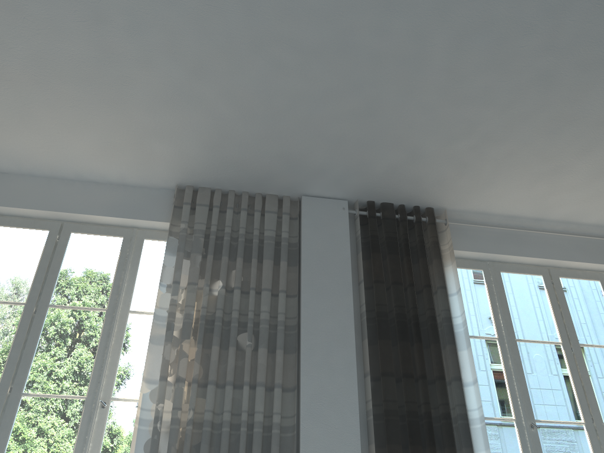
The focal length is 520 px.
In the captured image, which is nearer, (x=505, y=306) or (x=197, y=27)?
(x=197, y=27)

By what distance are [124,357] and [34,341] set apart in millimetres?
586

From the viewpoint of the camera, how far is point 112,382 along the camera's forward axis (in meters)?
3.37

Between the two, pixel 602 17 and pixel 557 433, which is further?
pixel 557 433

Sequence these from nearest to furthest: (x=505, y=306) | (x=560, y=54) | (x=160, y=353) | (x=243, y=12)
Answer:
(x=243, y=12) → (x=560, y=54) → (x=160, y=353) → (x=505, y=306)

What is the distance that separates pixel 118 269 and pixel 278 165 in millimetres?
1391

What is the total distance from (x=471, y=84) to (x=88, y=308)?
116 inches

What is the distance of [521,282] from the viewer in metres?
4.35

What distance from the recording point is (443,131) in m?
3.60

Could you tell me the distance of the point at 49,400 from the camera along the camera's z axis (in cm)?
326

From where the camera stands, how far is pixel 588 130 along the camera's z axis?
3583 mm

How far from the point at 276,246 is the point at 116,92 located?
1550 millimetres

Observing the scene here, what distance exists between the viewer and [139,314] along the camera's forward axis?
12.0 ft

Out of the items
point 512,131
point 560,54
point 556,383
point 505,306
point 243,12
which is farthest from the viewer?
point 505,306

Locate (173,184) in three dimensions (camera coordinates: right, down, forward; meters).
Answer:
(-1.01, -0.38, 4.10)

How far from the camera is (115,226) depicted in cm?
403

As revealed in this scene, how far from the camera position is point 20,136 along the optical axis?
3.67m

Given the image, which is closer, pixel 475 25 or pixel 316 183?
pixel 475 25

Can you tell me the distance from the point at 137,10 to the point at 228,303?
1928 mm

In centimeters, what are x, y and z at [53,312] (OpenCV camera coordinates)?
(-169, 54, 356)

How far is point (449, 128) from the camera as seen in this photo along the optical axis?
11.7 feet

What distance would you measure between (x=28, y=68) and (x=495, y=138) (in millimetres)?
3072

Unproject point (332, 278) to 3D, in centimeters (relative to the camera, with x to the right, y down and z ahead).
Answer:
(23, 33, 381)
